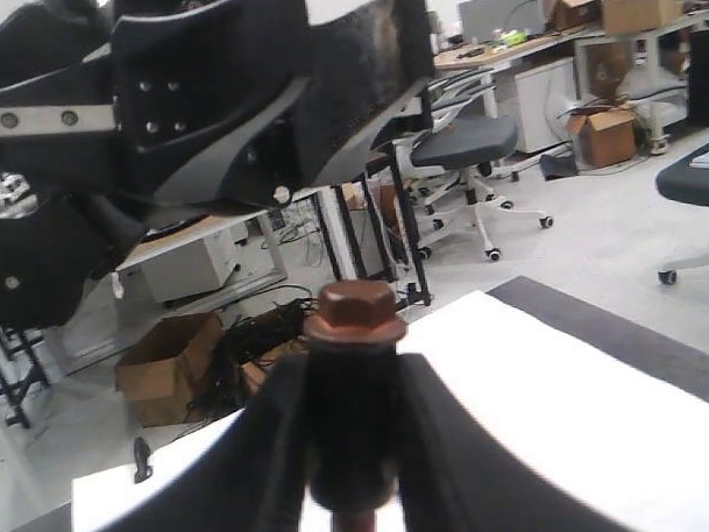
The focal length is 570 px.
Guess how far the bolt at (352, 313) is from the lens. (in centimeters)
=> Roughly 10.6cm.
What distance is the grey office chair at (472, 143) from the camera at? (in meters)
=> About 2.455m.
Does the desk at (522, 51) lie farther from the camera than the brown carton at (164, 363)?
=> yes
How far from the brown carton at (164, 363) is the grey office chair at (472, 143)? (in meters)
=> Estimated: 1.519m.
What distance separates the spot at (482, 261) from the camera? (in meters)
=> The spot at (482, 261) sits about 2.494m away.
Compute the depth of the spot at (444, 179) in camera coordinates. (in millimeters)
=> Depth: 3113mm.
